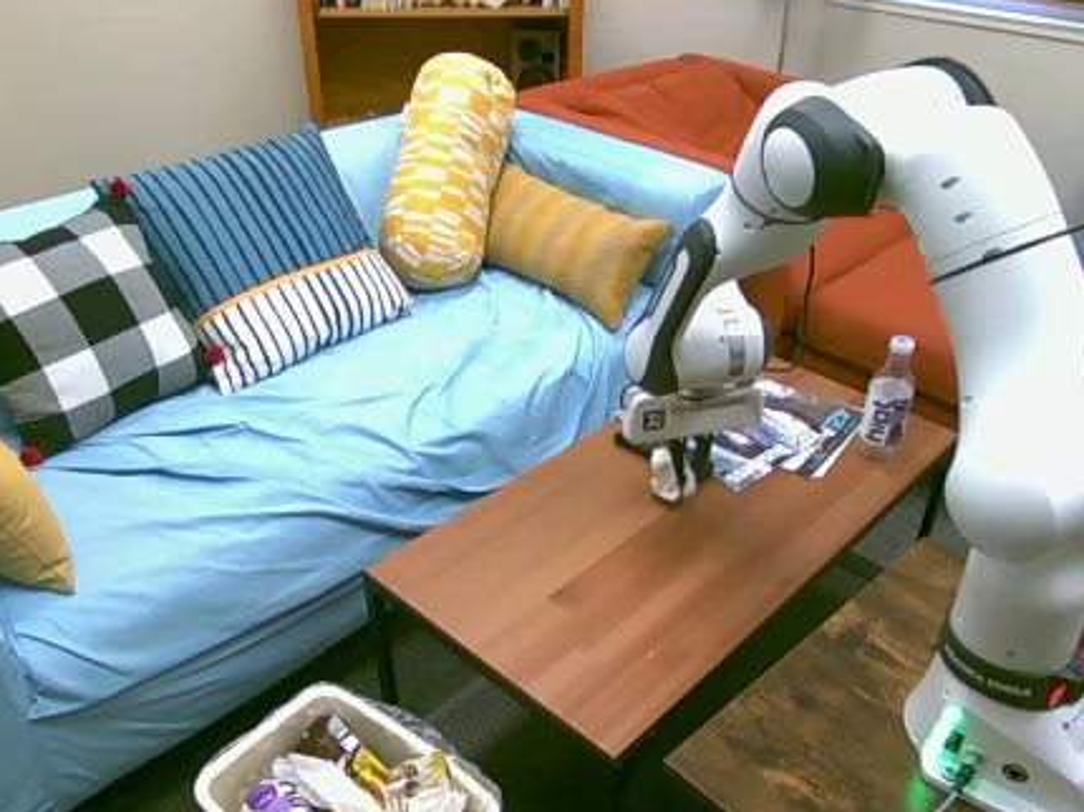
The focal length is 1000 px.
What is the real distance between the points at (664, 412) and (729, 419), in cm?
9.9
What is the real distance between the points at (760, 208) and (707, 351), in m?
0.217
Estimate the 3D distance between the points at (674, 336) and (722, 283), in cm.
9.1
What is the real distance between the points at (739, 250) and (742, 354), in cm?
18.3
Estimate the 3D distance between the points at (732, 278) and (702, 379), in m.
0.160
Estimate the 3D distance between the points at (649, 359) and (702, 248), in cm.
16.6
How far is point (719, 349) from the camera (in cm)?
119.1
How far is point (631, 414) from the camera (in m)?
1.352
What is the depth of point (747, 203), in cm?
102.3
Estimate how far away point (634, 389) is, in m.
1.349
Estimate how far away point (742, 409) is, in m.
1.391
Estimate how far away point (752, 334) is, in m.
1.203
